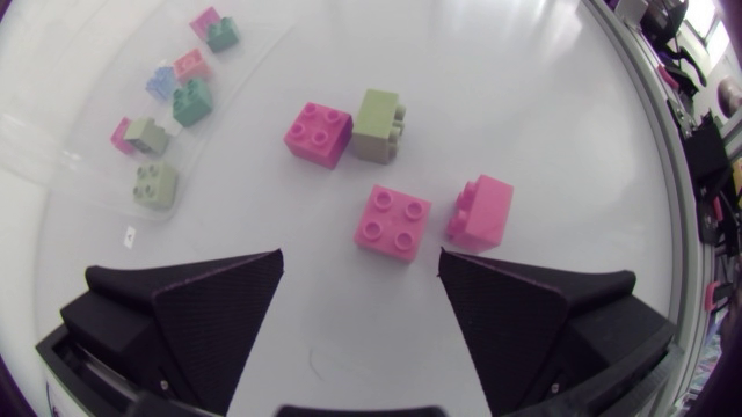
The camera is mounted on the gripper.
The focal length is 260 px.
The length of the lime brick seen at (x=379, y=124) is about 1.6 inches.
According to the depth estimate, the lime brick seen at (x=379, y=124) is 5.3 inches from the camera.
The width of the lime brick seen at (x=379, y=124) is 1.0 inches.
